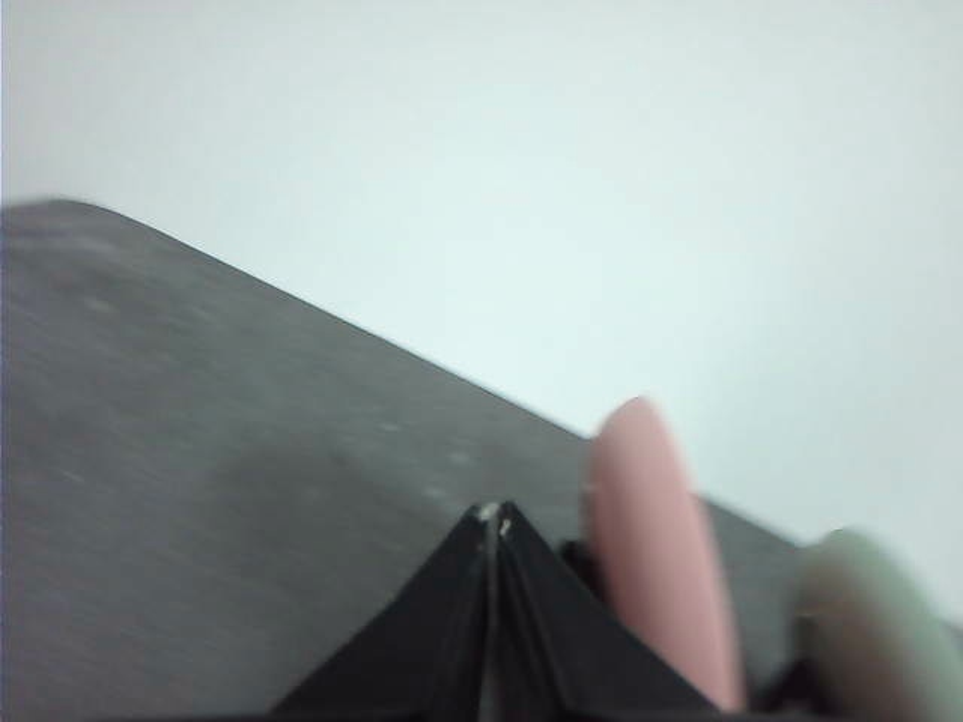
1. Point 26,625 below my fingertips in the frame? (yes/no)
Yes.
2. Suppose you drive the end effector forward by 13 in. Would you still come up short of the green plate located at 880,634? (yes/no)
no
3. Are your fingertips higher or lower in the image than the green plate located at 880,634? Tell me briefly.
The fingertips are higher in the image.
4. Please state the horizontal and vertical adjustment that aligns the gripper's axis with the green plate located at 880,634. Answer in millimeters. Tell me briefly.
Move 172 mm right and 150 mm down.
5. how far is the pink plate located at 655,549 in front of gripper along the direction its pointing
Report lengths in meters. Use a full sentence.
Only counting the approach direction, the pink plate located at 655,549 is forward of the fingertip plane by 0.101 m.
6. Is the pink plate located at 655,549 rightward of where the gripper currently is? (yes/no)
yes
